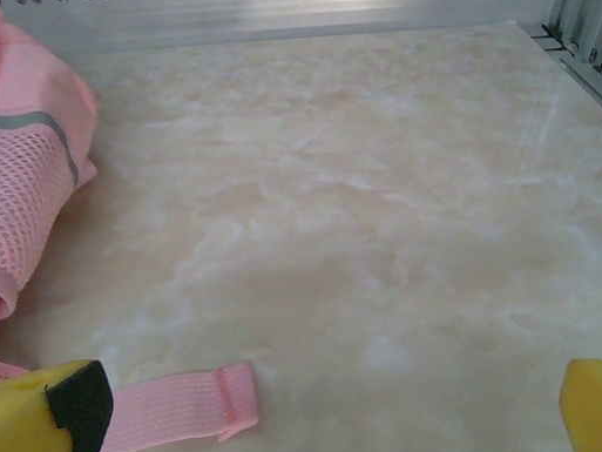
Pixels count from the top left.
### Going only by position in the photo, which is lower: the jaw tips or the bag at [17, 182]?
the jaw tips

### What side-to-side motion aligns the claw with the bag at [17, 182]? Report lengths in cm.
13.3 left

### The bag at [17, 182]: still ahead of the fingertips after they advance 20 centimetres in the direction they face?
nope

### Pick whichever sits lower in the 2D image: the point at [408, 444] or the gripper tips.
the point at [408, 444]

